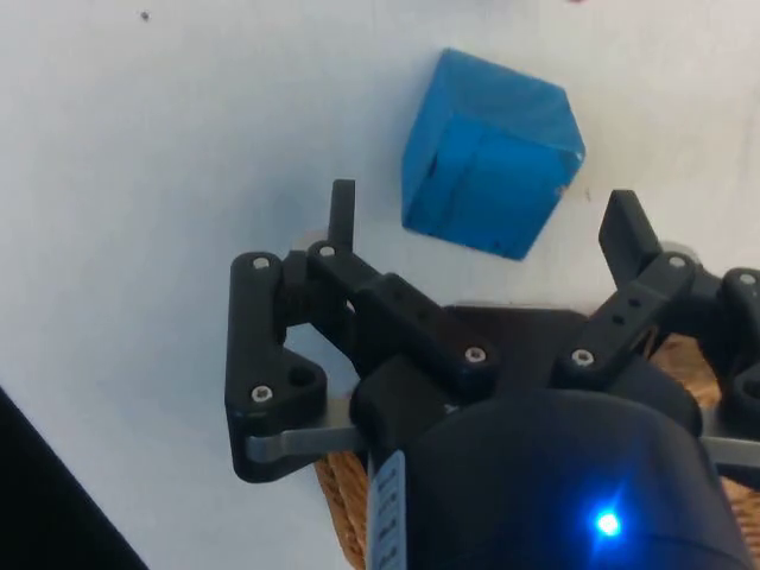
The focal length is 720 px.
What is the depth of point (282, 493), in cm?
47.3
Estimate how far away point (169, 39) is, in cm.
27.0
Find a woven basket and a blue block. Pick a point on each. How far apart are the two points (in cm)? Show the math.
Woven basket: pixel (341, 474), depth ≈ 34.1 cm
Blue block: pixel (494, 151), depth ≈ 23.1 cm
Difference in the image plane ≈ 14.1 cm
Depth difference = 34.1 - 23.1 = 11.0 cm
Straight-line distance = sqrt(difference in the image plane^2 + depth difference^2) = sqrt(14.1^2 + 11.0^2) = 17.9 cm
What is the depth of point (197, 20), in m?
0.265
